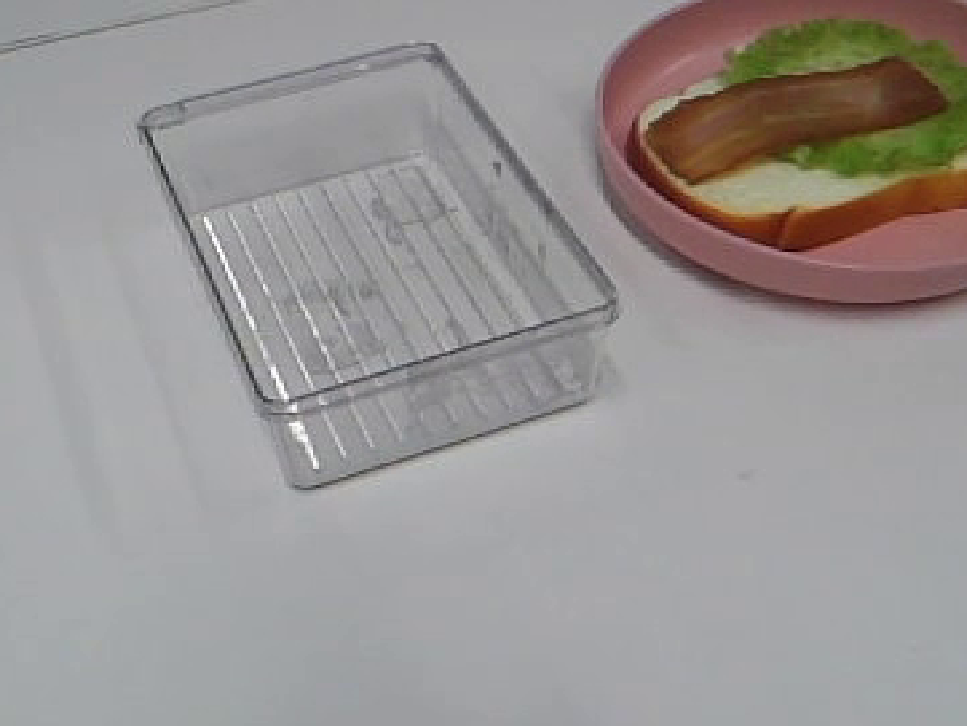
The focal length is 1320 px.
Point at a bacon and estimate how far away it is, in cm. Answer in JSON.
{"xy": [756, 119], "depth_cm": 55.5}
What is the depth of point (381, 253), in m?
0.561
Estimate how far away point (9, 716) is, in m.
0.419
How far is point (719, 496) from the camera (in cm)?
46.8
